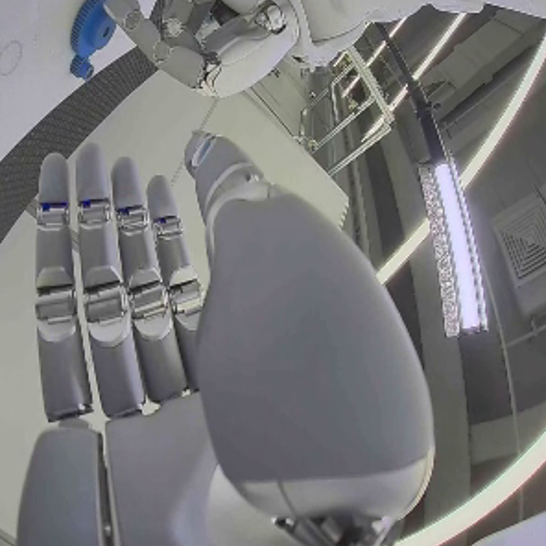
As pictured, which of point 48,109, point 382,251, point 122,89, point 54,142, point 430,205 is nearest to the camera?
point 48,109

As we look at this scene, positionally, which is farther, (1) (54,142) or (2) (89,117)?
(2) (89,117)

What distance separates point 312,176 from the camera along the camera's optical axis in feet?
4.117

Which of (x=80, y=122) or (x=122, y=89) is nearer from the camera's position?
(x=80, y=122)

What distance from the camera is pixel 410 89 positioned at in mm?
583

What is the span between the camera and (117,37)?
0.711 feet

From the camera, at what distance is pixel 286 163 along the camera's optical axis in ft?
3.911

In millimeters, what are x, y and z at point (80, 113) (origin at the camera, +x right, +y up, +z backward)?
(-274, 182, -255)

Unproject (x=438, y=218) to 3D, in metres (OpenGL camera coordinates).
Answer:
(0.448, 0.104, -0.592)

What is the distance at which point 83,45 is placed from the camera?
0.147 metres

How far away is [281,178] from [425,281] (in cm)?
135.6

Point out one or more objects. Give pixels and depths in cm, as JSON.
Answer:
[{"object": "gear", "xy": [91, 24], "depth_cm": 13.9}]

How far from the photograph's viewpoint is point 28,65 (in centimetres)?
10.6

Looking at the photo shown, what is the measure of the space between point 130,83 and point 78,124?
0.172 m

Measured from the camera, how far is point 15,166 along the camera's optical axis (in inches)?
6.57

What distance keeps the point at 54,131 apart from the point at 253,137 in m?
1.007

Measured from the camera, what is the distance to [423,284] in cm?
177.6

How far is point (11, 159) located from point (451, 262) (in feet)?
2.768
